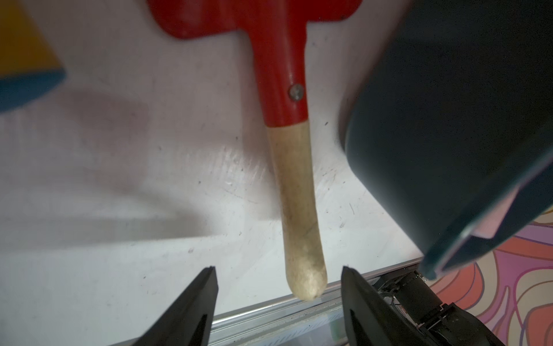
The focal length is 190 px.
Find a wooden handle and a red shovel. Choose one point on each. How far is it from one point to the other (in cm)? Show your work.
Wooden handle: pixel (289, 138), depth ~ 7.0 cm
Red shovel: pixel (273, 20), depth ~ 5.7 cm
Gap across the image ~ 3.1 cm
Depth gap = 7.0 - 5.7 = 1.3 cm
Distance = sqrt(gap across the image**2 + depth gap**2) = sqrt(3.1**2 + 1.3**2) = 3.4 cm
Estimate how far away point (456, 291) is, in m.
0.55
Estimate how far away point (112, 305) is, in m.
0.11
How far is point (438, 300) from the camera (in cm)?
34.3
